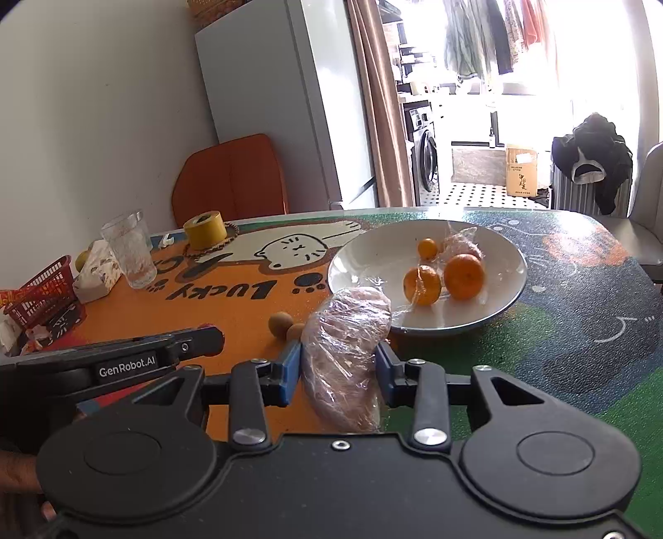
What's the as-the-crow-flies distance from the bowl at (369, 258) to the wrapped fruit at (346, 348)? around 9.6 inches
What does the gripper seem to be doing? It seems to be gripping or handling a clear plastic-wrapped item at the table.
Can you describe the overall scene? A black gripper reaches over a table with a colourful cartoon covering, where there is a white dish of orange fruit, a clear glass, a roll of yellow tape and a red basket. Behind the table are a reddish-brown chair and a tall grey cabinet or fridge. Further back, a bright room has a front-loading washing machine, a cardboard box and hanging clothes.
How far away from the viewer does the spot at (475, 313) sit? around 10.5 inches
Need to know the nearer one: the bowl at (369, 258) or the spot at (119, 66). the bowl at (369, 258)
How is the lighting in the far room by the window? Very bright and overexposed
Of the spot at (234, 29) and the wrapped fruit at (346, 348), which has the smaller depth? the wrapped fruit at (346, 348)
